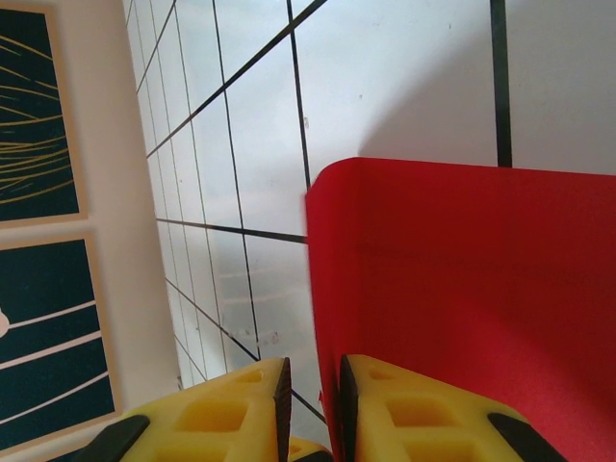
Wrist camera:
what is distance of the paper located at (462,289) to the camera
about 11.1 centimeters
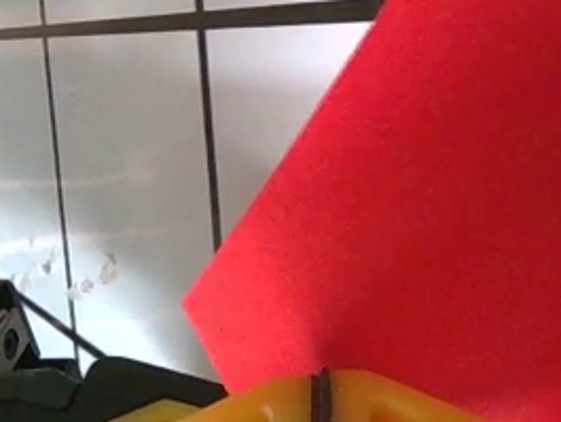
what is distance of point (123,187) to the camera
about 23.0 centimeters
